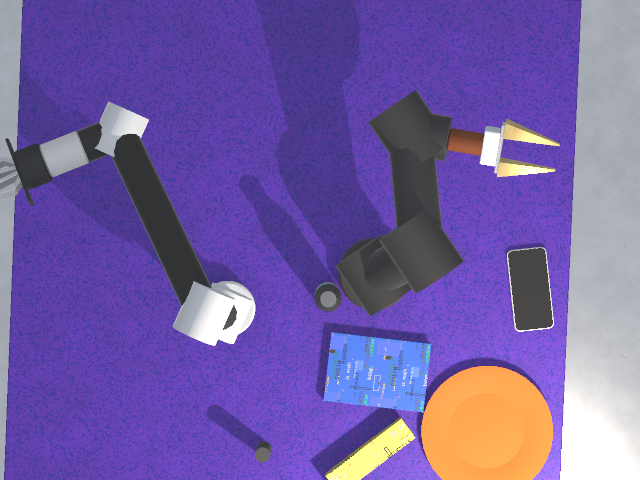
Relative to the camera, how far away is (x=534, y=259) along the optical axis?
342.2 centimetres

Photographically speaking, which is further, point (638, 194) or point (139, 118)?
point (638, 194)

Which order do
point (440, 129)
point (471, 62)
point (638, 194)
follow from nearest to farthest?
1. point (440, 129)
2. point (471, 62)
3. point (638, 194)

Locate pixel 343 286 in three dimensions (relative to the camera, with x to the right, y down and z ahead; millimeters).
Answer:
(45, 89, 3396)

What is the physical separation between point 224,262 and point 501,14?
0.72 m

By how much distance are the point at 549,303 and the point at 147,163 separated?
0.83m

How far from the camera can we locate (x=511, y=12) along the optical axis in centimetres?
342.2

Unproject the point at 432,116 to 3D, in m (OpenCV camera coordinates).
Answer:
(0.202, -0.222, 3.172)

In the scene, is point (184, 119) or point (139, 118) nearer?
point (139, 118)

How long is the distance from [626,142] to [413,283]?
3.749 feet

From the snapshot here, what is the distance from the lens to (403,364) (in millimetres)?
3415

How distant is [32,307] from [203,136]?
1.542 feet

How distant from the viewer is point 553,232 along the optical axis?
11.252ft

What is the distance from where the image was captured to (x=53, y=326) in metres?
3.43

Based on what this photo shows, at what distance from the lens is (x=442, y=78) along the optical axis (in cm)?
342.4

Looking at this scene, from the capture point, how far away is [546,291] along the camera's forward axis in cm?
342.3

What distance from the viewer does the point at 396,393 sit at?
341.6cm
